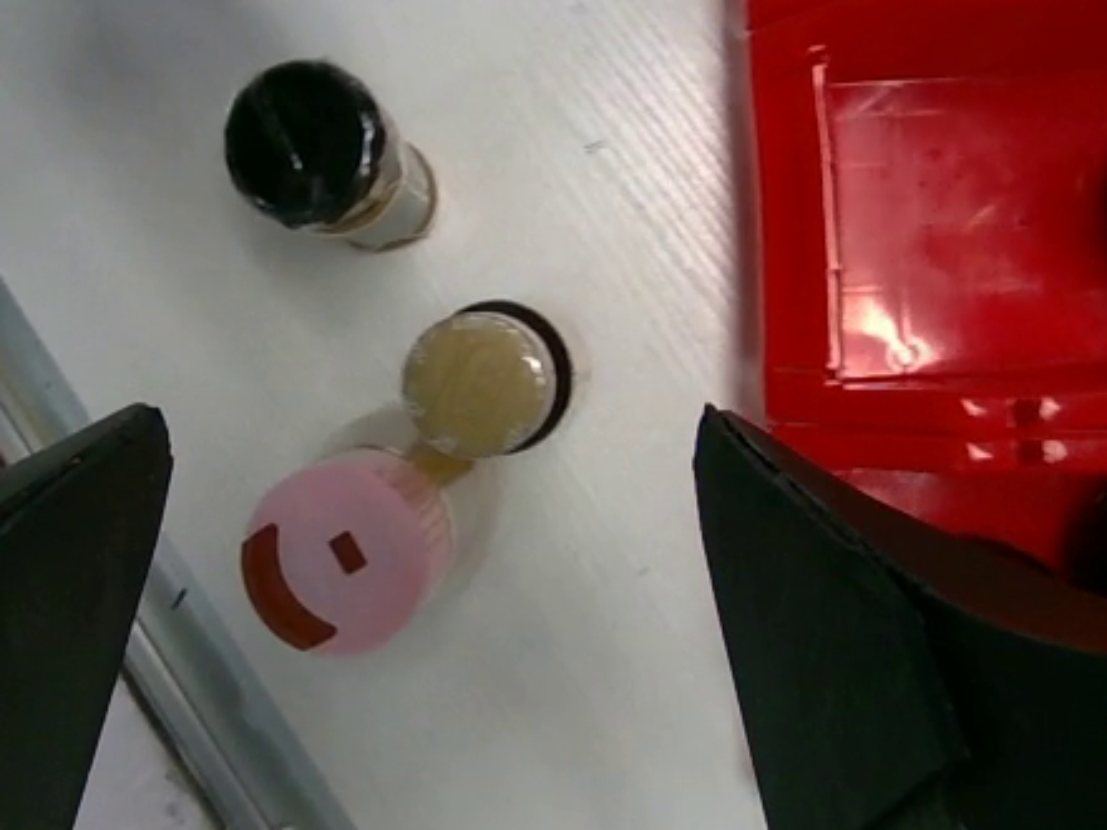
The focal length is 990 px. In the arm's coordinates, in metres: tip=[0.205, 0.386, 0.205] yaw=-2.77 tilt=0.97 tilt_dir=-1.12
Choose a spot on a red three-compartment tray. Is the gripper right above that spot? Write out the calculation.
Red three-compartment tray: pixel (1060, 1)
Going straight down, the gripper lands at: (463, 426)
Error right in the image ≈ 0.144 m
Error up in the image ≈ 0.108 m
Image right, in the arm's axes = (cos(yaw), sin(yaw)) = (cos(-2.77), sin(-2.77)) = (-0.932, -0.363)
Image up, in the arm's axes = (-sin(yaw), cos(yaw)) = (0.363, -0.932)
Move = error right × image right + error up × image up = 0.144 × (-0.932, -0.363) + 0.108 × (0.363, -0.932) = (-0.095, -0.153) m
Target = tip + move = (0.205, 0.386) + (-0.095, -0.153) = (0.110, 0.233) m
Length of the move = √((-0.095)² + (-0.153)²) = 0.180 m
Lined up (within 0.02 m)? 0.180 ≥ 0.02, so no
